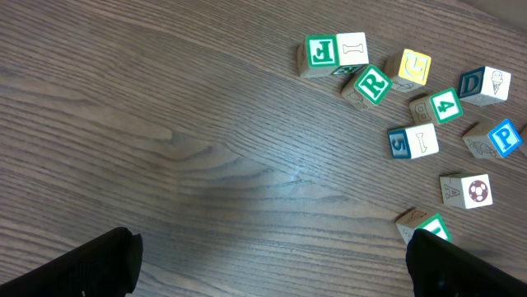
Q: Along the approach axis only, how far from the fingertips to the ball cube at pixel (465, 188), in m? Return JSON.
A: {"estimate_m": 0.14}
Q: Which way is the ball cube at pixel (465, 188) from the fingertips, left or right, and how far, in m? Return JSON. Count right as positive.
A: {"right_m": 0.20}
